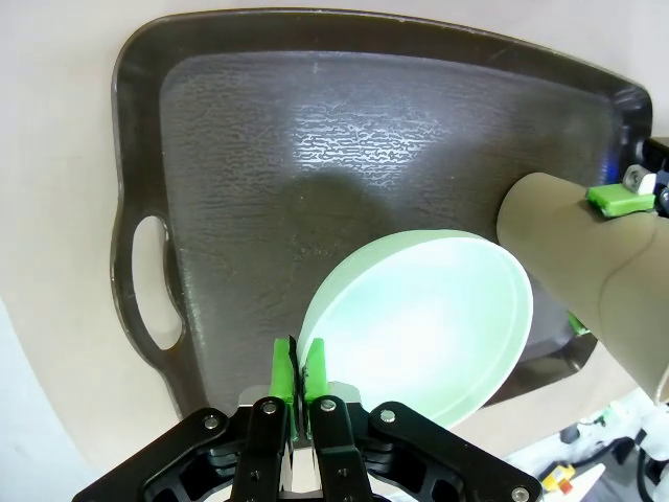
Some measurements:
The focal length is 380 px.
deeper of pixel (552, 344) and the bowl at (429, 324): Pixel (552, 344).
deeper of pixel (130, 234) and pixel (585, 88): Pixel (585, 88).
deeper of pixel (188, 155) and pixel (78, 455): Pixel (78, 455).
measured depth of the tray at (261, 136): 0.20 meters.
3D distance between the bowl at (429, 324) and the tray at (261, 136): 0.13 meters.
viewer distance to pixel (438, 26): 0.17 meters.
